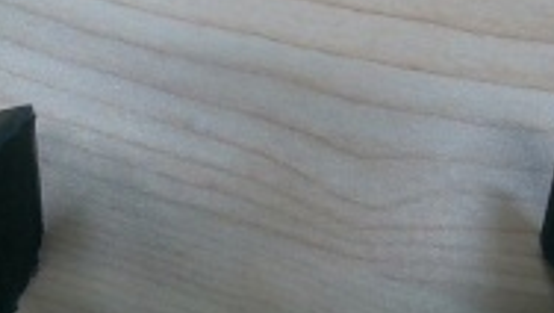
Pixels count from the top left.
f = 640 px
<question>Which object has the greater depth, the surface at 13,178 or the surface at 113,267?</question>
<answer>surface at 113,267</answer>
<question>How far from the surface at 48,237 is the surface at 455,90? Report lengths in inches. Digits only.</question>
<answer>2.9</answer>
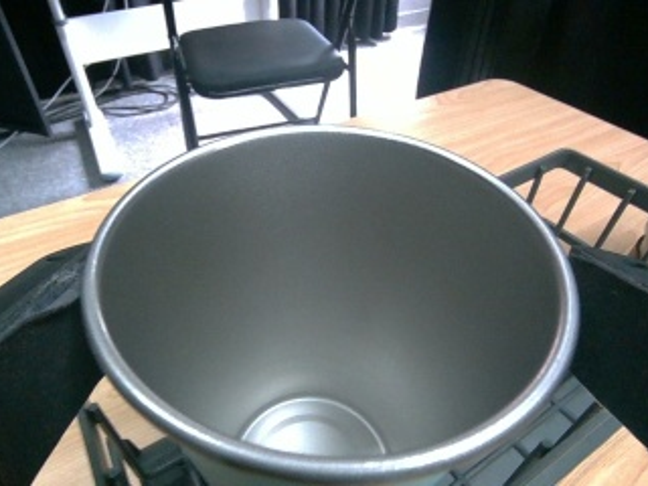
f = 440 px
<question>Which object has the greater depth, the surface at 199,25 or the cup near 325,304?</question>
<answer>surface at 199,25</answer>
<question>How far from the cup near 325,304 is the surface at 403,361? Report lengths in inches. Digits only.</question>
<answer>1.2</answer>
